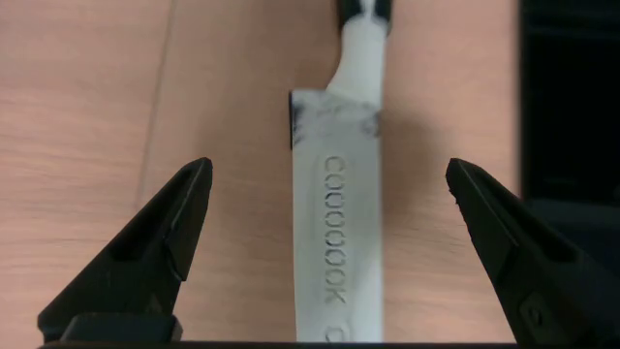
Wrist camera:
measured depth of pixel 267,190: 17.5 cm
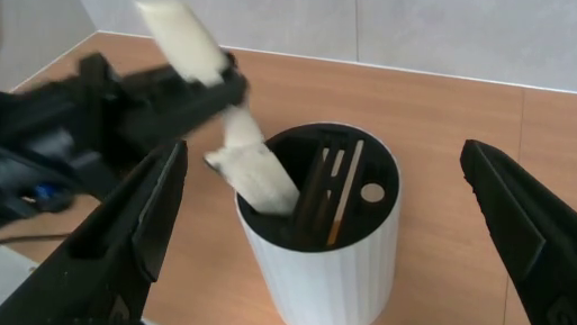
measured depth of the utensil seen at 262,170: 29.3 cm
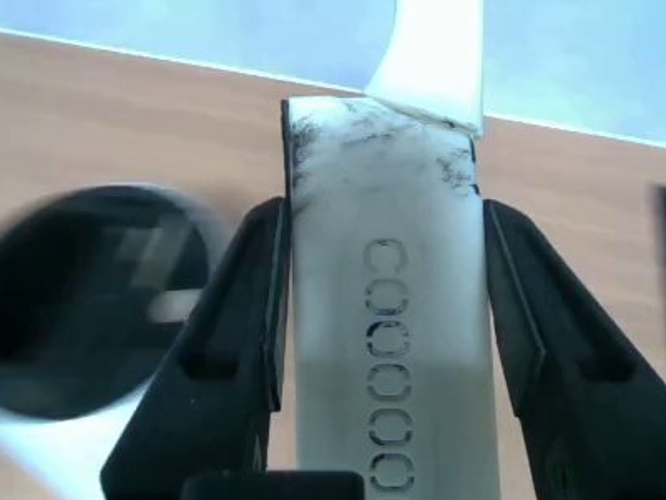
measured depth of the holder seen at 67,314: 29.8 cm
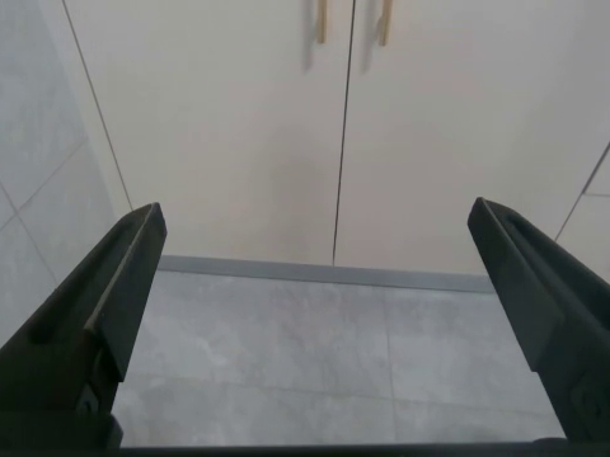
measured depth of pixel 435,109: 64.2 cm
